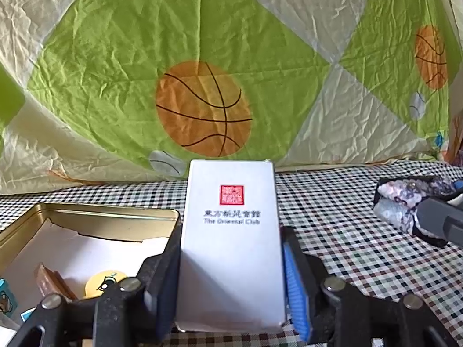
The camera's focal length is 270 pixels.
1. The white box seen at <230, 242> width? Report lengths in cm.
3.9
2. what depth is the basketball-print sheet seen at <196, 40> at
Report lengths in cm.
37.8
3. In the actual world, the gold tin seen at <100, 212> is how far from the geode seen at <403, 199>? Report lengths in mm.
293
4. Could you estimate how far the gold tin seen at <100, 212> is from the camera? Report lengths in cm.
28.0
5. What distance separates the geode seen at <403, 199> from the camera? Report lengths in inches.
5.1
